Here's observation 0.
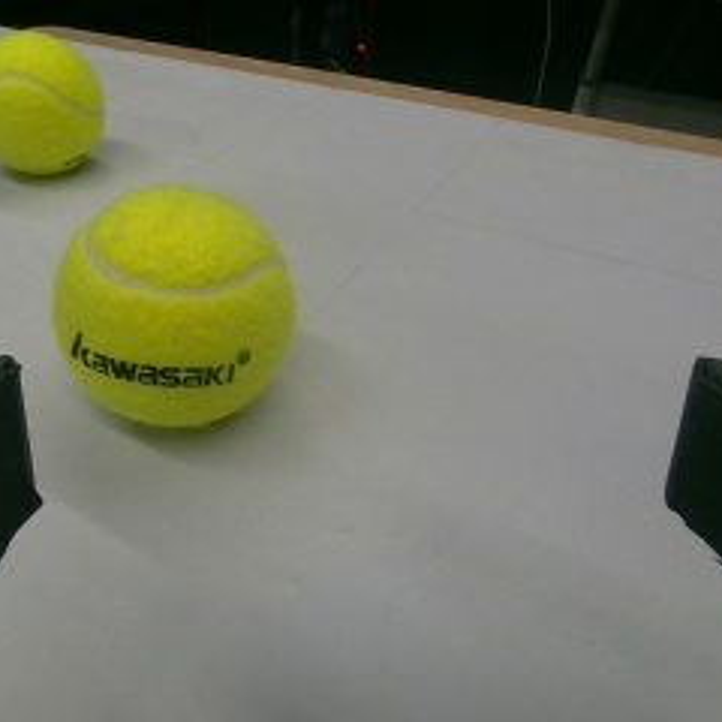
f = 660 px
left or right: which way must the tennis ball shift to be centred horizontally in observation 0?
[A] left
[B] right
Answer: B
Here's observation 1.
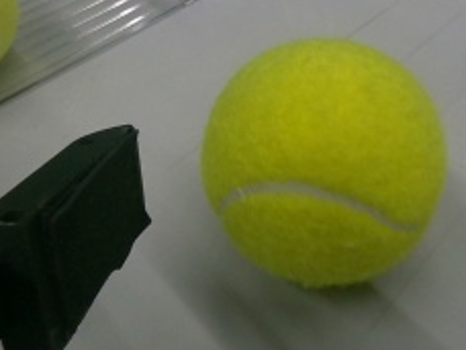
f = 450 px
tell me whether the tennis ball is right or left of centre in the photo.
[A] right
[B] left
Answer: A
